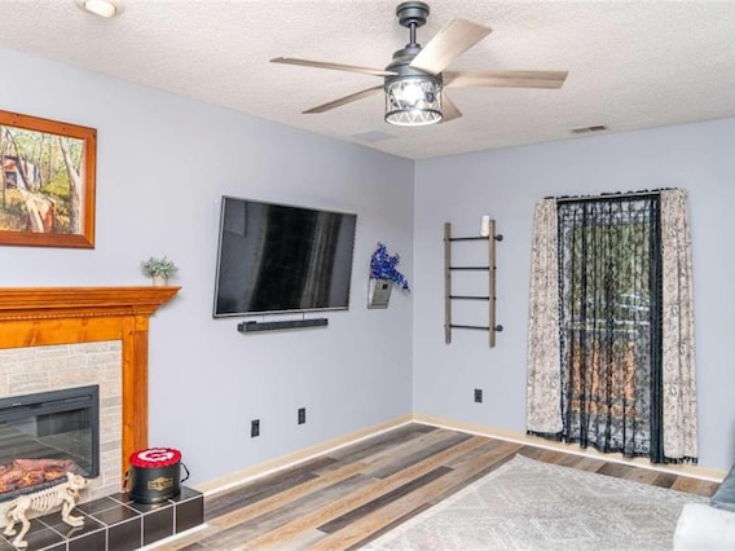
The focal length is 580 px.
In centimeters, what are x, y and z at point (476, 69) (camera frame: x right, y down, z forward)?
(62, -117, 333)

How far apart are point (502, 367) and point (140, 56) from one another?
3.93 meters

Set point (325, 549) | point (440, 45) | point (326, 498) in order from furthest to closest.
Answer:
point (326, 498), point (325, 549), point (440, 45)

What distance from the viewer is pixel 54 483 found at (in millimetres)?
3156

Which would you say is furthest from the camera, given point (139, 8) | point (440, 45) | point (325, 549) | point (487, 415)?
point (487, 415)

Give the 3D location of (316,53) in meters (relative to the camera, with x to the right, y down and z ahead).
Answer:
(-0.27, -1.17, 3.08)

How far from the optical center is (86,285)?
332 centimetres

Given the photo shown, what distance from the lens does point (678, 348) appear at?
4.44 meters

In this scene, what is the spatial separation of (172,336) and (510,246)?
3.10m

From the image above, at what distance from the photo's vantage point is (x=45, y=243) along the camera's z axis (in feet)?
10.2

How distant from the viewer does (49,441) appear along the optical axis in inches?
125

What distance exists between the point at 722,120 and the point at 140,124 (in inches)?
162

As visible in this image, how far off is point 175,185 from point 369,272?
2150 mm

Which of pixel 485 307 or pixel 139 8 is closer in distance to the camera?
pixel 139 8

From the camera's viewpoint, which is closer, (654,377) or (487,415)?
(654,377)

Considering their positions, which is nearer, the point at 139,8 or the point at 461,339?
the point at 139,8

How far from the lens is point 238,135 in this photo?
13.8ft

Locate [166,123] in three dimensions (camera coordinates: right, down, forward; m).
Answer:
(-1.29, -0.98, 3.73)

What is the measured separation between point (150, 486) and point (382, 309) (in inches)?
111

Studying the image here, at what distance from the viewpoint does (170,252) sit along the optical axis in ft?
12.3

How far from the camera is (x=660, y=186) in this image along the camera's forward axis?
4626 millimetres

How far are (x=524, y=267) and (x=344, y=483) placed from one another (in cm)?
248

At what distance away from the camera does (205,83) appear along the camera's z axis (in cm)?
356
